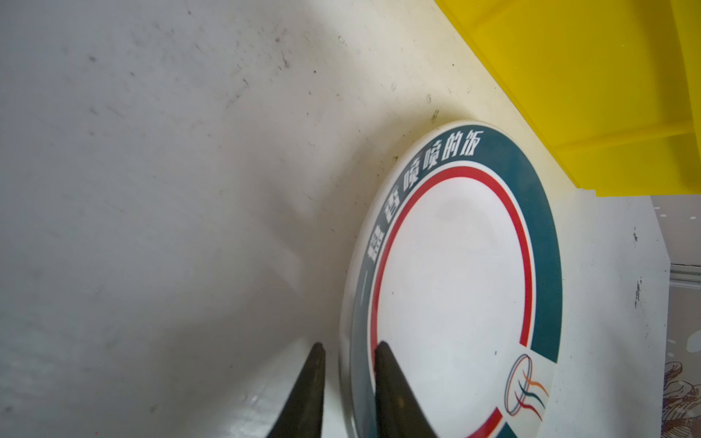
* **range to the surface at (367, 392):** 9.2 cm
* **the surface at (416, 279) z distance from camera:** 12.8 cm
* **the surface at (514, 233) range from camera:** 17.5 cm
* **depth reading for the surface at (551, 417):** 23.1 cm
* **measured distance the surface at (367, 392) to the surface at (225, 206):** 8.3 cm
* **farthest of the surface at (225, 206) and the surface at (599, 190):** the surface at (599, 190)
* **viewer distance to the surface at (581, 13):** 13.4 cm
